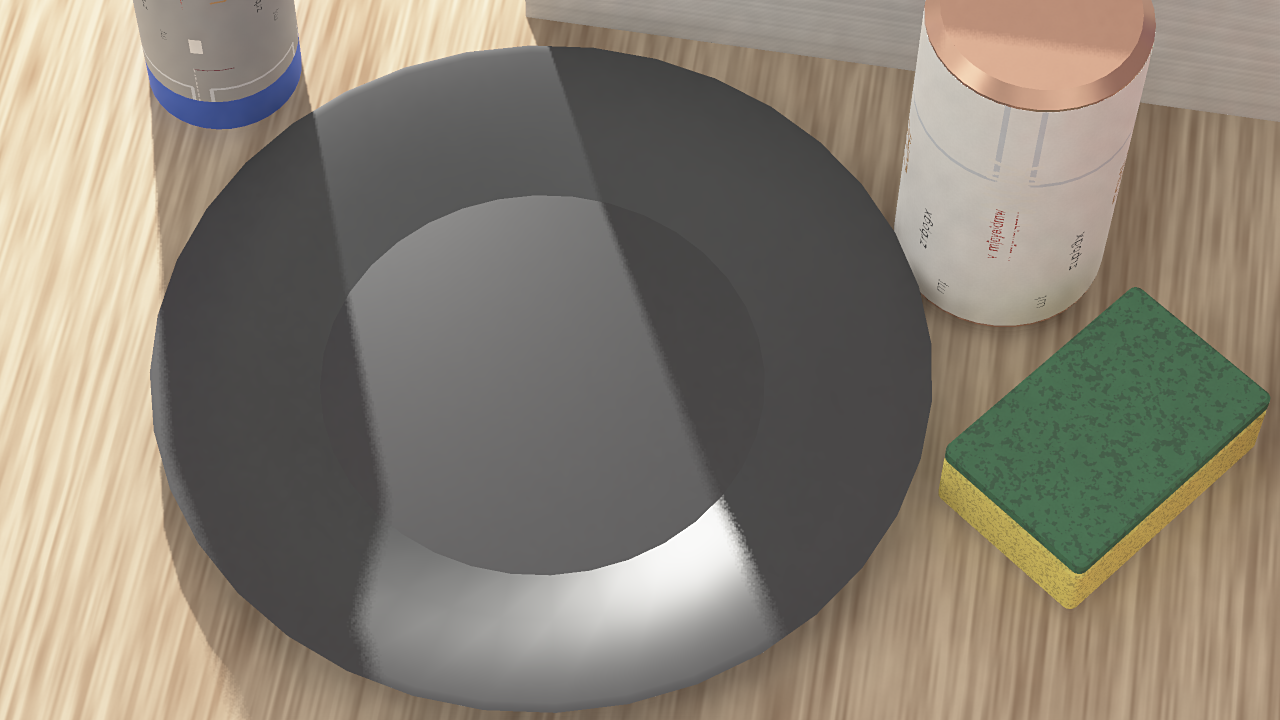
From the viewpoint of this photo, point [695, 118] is one hundred two centimetres away.
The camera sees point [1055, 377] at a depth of ninety-five centimetres.
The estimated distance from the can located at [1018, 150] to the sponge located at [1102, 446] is nine centimetres.
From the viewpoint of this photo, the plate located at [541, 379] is ninety-eight centimetres away.
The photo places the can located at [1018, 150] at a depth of ninety-one centimetres.
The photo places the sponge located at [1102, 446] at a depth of ninety-four centimetres.
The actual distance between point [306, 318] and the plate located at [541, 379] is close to eight centimetres.
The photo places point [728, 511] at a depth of ninety-five centimetres.
